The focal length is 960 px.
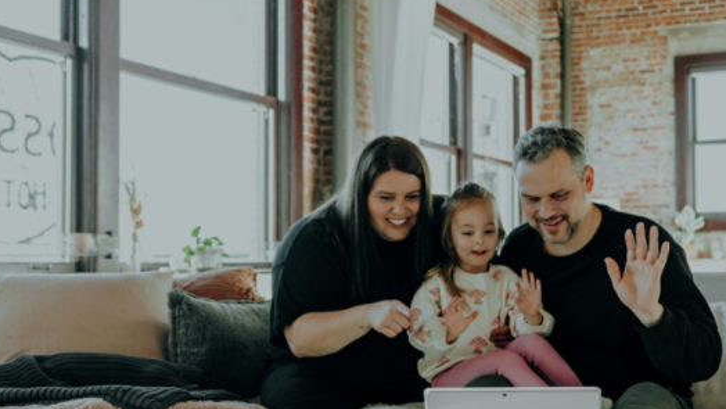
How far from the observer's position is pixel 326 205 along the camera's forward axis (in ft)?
9.50

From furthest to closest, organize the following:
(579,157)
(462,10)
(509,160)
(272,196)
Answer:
1. (509,160)
2. (462,10)
3. (272,196)
4. (579,157)

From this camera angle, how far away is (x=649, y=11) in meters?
9.17

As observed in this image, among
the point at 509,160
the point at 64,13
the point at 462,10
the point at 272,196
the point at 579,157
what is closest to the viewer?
the point at 579,157

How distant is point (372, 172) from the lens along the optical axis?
2.74 metres

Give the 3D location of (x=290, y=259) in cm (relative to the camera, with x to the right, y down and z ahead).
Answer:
(-20, 16, 272)

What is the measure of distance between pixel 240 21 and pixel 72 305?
2.96 m

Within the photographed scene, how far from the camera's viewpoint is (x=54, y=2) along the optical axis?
4322 millimetres

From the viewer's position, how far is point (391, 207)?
2.74m

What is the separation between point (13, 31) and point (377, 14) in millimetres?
2222

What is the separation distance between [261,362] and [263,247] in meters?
2.66

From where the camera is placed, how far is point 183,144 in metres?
5.09

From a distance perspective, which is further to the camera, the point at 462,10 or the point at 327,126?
the point at 462,10

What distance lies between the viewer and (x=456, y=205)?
273 centimetres

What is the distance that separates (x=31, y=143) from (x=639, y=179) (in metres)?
6.51

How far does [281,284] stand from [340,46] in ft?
11.1

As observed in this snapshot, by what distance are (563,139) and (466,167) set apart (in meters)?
5.51

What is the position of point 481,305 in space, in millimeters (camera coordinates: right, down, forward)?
(337, 288, 2710)

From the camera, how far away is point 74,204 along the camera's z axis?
4.32 meters

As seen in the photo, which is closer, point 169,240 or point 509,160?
point 169,240

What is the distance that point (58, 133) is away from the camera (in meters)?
4.31

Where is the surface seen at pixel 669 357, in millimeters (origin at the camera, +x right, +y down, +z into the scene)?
(749, 373, 2300)
